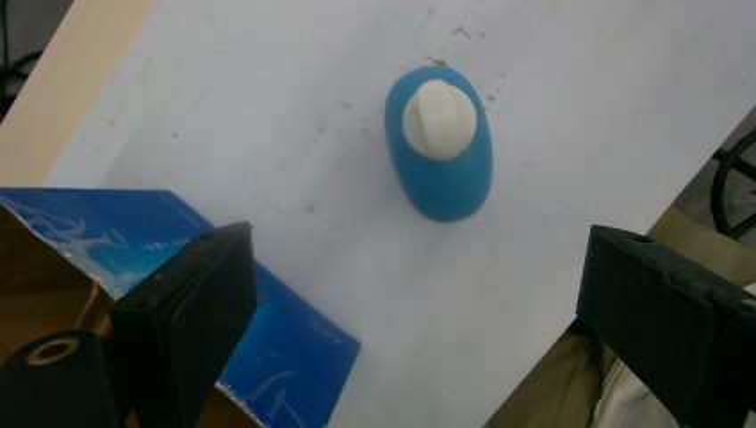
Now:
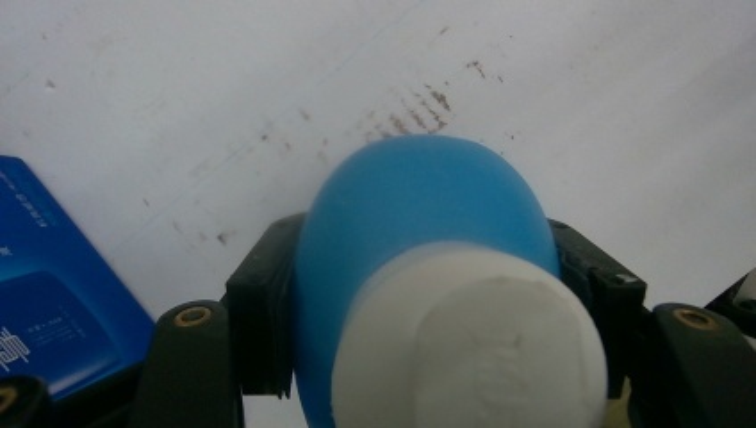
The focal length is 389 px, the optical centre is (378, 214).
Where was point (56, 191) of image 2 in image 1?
[195, 206]
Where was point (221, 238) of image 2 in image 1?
[310, 209]
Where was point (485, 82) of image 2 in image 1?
[471, 41]
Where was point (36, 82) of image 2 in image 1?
[166, 137]
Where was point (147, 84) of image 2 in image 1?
[234, 116]
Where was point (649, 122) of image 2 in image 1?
[613, 29]
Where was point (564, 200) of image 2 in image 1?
[558, 111]
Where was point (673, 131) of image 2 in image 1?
[635, 30]
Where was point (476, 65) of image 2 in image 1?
[461, 29]
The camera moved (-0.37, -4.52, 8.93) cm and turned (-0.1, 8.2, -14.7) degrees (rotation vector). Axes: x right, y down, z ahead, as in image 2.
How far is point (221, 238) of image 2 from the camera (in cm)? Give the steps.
In image 1: (310, 209)
Lens distortion: small
Corrected for the turn = (310, 209) rotated by (0.1, -8.2, 14.7) degrees = (255, 183)
Disparity in y = 183 − 238 = -55 px
Pixels from centre = 183 − 214 = -31 px
Depth = (focal length × move down − pixels from centre × move ahead) ÷ disparity = (389 × (-4.52) − (-31) × 8.93) ÷ (-55) = (-1758.28 − (-276.83)) ÷ (-55) = -1481.45 ÷ (-55) = 26.9 cm
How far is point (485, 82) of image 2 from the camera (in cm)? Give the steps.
In image 1: (471, 41)
Lens distortion: small
Corrected for the turn = (471, 41) rotated by (0.1, -8.2, 14.7) degrees = (454, 67)
Disparity in x = 454 − 485 = -31 px
Pixels from centre = 454 − 378 = 76 px
Depth = (focal length × move right − pixels from centre × move ahead) ÷ disparity = (389 × (-0.37) − 76 × 8.93) ÷ (-31) = (-143.93 − 678.68) ÷ (-31) = -822.61 ÷ (-31) = 26.5 cm
